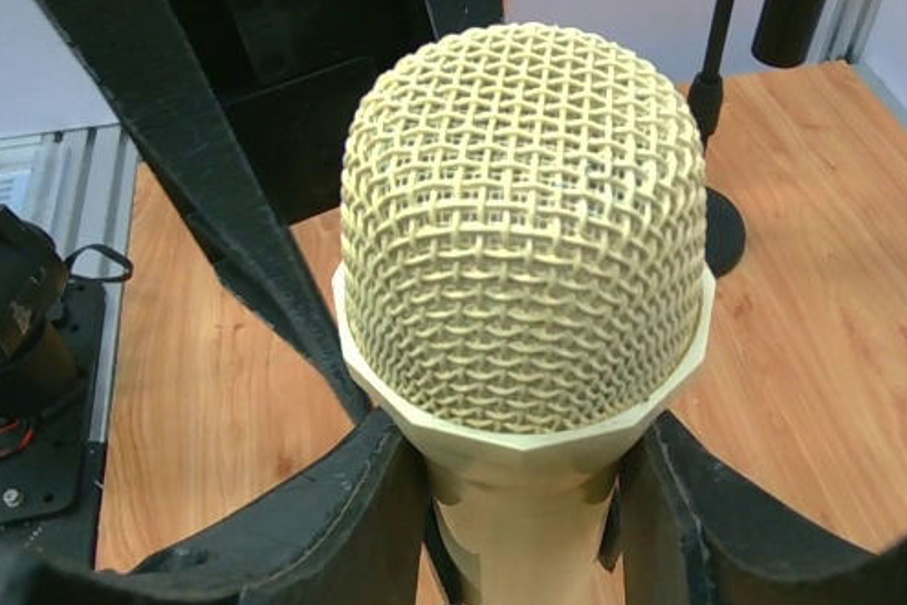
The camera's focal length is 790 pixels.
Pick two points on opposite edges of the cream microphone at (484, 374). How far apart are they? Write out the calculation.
Physical size ~ 4.3 cm
Endpoints: (361, 385), (702, 355)
Size in the image = sqrt((702 - 361)**2 + (385 - 355)**2) = 342 px
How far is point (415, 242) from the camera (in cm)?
8.3
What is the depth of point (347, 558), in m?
0.08
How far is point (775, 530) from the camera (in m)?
0.08
